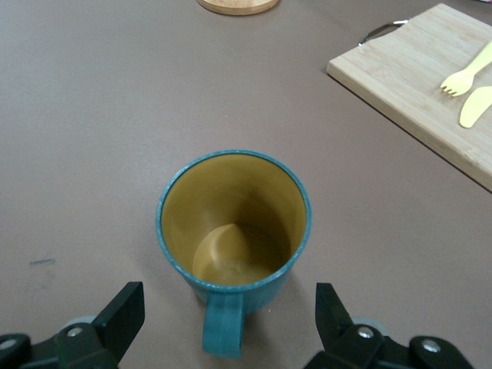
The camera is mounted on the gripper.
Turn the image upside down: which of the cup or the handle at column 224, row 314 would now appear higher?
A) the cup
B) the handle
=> B
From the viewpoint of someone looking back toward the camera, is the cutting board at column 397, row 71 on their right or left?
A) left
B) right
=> A
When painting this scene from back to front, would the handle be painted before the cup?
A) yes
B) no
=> B
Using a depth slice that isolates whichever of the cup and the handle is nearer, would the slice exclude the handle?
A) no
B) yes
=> A
